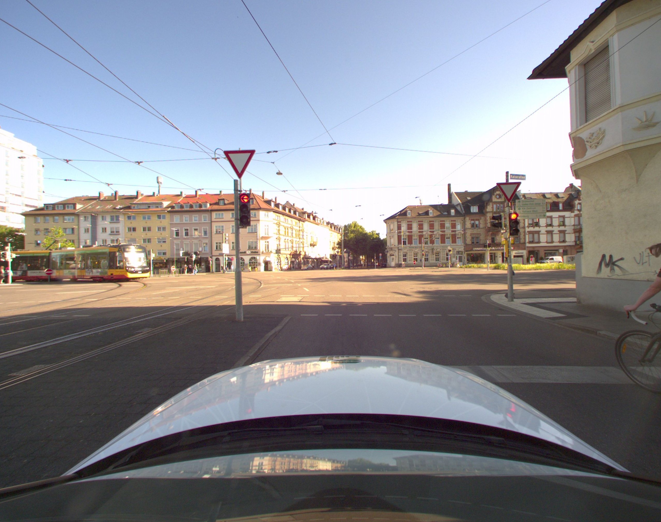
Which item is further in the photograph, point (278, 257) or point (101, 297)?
point (278, 257)

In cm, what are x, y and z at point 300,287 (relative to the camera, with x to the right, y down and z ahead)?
(-167, 147, 1426)

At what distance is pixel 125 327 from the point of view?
5.88m

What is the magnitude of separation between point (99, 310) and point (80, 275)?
77.6 feet

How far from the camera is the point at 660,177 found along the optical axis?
5490mm

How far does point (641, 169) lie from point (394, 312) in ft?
22.3

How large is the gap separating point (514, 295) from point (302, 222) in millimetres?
68540

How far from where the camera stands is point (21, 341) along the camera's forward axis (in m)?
4.95

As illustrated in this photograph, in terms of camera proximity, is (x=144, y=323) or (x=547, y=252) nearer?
(x=144, y=323)

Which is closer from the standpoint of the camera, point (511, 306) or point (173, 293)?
point (511, 306)

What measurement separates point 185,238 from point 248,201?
61563mm

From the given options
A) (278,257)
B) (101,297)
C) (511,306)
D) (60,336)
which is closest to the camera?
(60,336)

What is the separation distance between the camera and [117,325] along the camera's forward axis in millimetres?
6163

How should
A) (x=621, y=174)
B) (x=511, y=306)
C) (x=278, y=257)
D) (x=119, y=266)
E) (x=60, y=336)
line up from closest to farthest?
(x=60, y=336) → (x=621, y=174) → (x=511, y=306) → (x=119, y=266) → (x=278, y=257)

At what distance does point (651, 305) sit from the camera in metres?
2.83

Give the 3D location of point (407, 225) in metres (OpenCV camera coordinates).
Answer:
(17.73, -7.95, 57.09)

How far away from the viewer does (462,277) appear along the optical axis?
20.0m

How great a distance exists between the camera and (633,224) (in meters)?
6.06

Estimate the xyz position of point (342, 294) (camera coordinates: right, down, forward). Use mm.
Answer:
(546, 1448, 11164)

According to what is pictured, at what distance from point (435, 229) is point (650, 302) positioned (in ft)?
192

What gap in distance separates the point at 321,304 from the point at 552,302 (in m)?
7.49

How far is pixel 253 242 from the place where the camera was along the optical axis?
192 feet

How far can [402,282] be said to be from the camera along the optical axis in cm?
1640
